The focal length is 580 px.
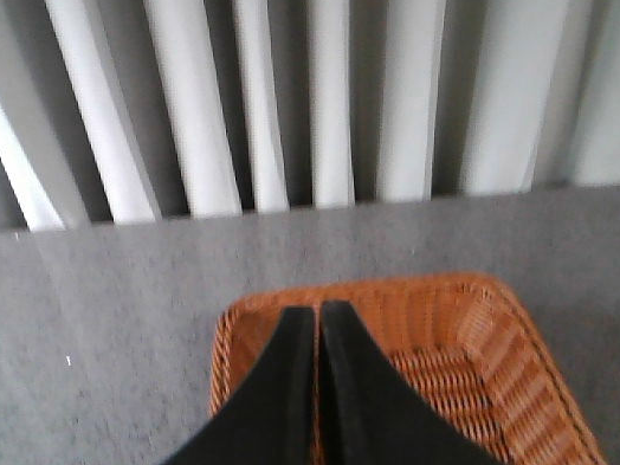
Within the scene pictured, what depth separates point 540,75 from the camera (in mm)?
600

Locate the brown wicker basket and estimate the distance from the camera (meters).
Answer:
(507, 350), 0.464 meters

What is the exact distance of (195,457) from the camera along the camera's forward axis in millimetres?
69

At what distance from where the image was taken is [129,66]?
591 mm

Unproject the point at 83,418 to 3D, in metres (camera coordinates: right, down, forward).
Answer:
(-0.188, 0.154, 0.506)

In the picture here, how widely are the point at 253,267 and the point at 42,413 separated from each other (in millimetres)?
231

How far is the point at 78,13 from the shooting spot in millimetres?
538

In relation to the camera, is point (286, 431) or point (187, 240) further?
point (187, 240)

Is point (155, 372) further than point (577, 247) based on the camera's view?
No

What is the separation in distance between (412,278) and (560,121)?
30.4 cm

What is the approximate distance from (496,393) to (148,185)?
1.412ft

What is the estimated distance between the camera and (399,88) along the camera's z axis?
2.010ft

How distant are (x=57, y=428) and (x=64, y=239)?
0.25 metres

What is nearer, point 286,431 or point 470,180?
point 286,431

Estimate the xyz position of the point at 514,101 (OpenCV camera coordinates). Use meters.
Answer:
(0.225, -0.145, 0.626)

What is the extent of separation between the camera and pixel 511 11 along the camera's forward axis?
56.4cm

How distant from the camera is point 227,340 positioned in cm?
46.8

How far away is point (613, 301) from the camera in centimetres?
56.6
